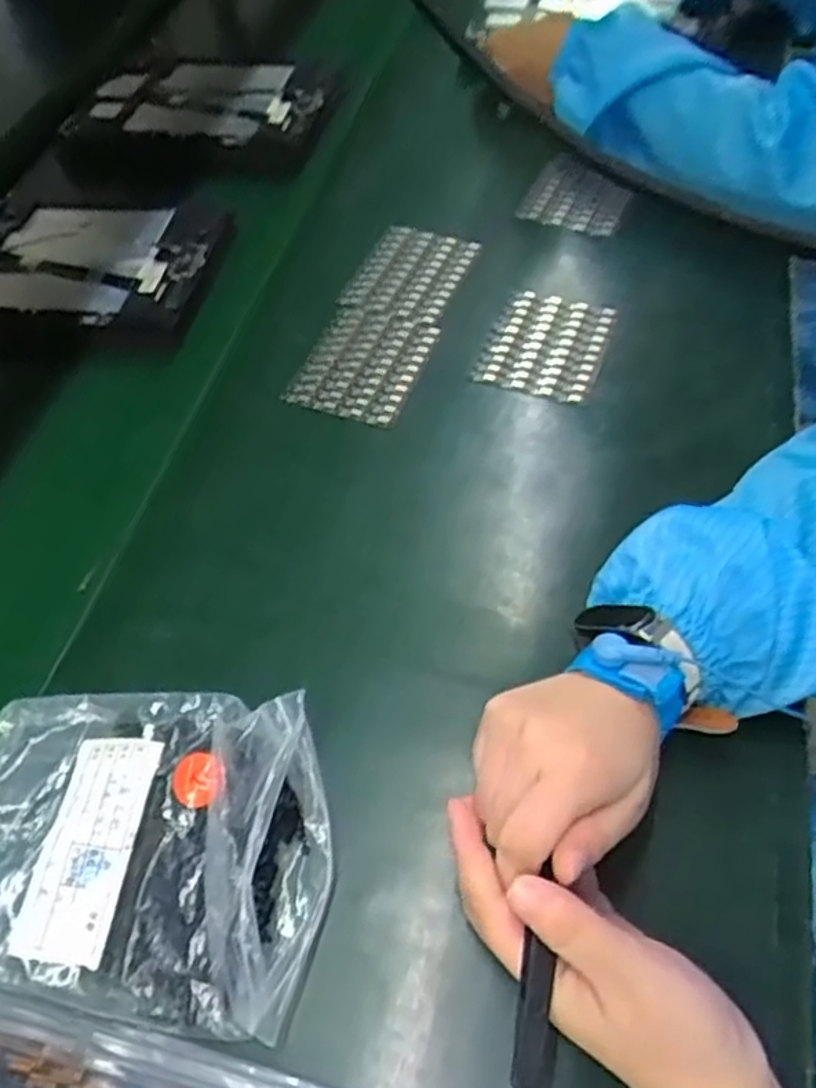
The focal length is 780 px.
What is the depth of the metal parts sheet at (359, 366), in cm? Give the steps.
Endpoints: (282, 398), (440, 329)
Real size ≈ 12.0 cm
Apparent size = √((440 − 282)² + (398 − 329)²) = 172 px
Depth = focal length × real size ÷ apparent size = 780 × 12.0 ÷ 172 = 54.4 cm
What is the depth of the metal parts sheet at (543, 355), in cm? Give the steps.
Endpoints: (489, 333), (602, 361)
Real size ≈ 8.1 cm
Apparent size = √((602 − 489)² + (361 − 333)²) = 116 px
Depth = focal length × real size ÷ apparent size = 780 × 8.1 ÷ 116 = 54.5 cm
